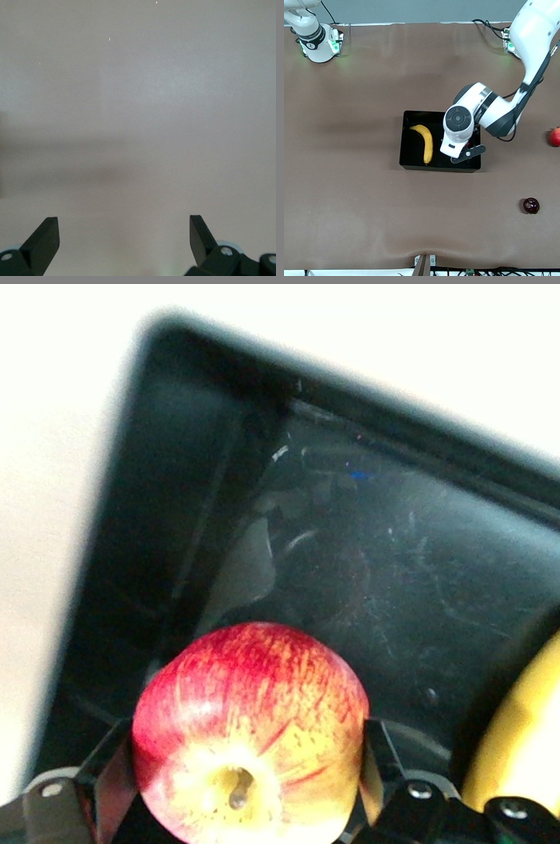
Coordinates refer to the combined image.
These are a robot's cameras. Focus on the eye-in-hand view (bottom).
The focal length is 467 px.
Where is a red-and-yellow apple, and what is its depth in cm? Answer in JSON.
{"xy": [249, 747], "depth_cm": 12.0}
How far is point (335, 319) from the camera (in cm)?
21.3
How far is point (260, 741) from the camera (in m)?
0.120
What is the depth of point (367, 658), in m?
0.252
